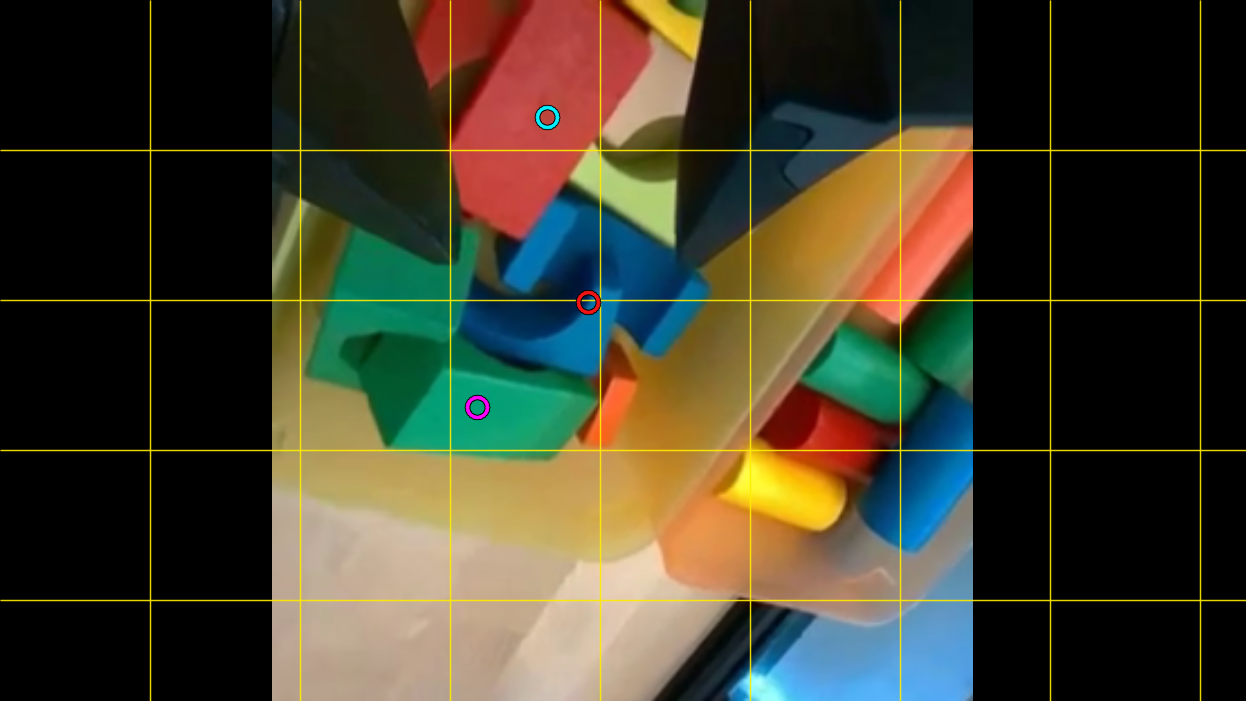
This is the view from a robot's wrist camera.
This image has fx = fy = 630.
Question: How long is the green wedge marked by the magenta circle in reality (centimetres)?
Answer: around 7cm

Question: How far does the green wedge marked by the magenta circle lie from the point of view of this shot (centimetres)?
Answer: around 17cm

